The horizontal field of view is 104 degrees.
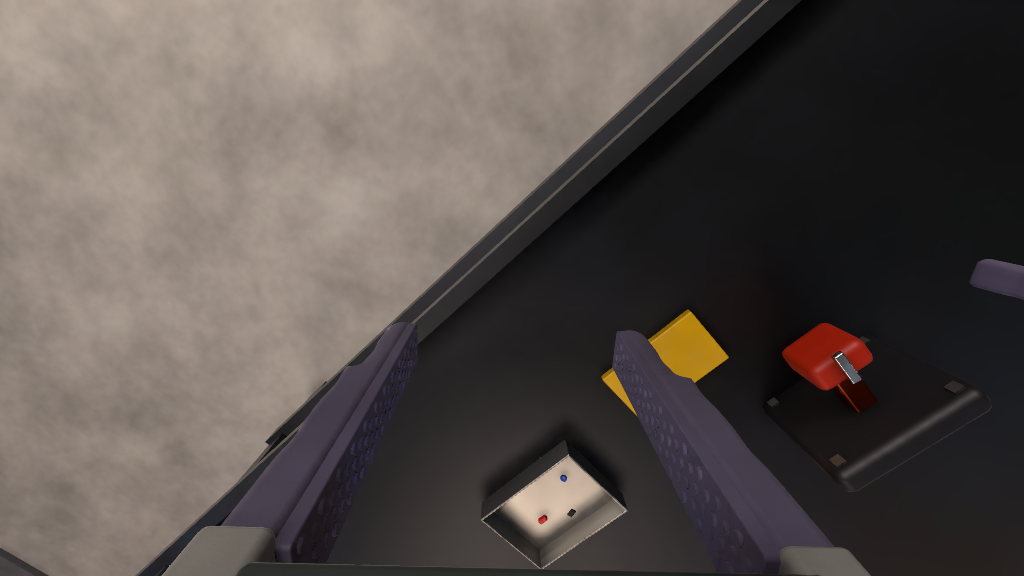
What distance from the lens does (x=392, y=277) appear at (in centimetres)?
128.1

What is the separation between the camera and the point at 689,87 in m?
0.378

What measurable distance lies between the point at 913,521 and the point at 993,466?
0.123m

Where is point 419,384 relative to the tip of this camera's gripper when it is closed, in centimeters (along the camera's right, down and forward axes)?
(-11.5, 9.5, 32.7)

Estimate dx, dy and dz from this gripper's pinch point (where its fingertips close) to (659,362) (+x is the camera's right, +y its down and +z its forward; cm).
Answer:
(4.9, 0.2, -2.8)

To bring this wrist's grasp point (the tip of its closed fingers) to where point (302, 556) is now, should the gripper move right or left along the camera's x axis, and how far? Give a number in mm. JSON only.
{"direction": "left", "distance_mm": 39}

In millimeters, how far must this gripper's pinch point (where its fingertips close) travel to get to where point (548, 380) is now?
342

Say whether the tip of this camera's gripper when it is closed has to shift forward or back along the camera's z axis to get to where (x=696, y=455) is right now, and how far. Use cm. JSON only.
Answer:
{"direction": "back", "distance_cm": 7.1}

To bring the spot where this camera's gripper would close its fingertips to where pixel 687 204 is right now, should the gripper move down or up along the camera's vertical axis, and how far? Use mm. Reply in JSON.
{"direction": "up", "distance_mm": 113}

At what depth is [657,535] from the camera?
56.9cm

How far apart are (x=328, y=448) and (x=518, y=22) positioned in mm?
1237

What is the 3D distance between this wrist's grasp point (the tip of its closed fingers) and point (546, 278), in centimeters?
29.3

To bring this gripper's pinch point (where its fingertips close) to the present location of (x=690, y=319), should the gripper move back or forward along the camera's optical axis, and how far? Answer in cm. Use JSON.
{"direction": "forward", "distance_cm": 29.4}

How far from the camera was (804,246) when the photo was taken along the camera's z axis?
447mm

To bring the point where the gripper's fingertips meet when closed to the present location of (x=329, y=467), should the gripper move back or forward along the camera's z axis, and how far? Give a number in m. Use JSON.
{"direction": "back", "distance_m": 0.081}

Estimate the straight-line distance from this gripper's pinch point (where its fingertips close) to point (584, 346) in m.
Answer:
0.328

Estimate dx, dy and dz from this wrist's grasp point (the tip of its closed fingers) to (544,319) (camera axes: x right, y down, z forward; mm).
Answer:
(36, 13, 303)

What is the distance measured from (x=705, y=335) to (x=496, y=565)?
44.2 centimetres

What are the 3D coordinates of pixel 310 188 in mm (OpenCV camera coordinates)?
(-600, -296, 1197)

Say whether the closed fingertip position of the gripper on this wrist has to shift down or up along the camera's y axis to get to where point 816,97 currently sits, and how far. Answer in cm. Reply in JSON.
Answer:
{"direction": "up", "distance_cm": 21.4}
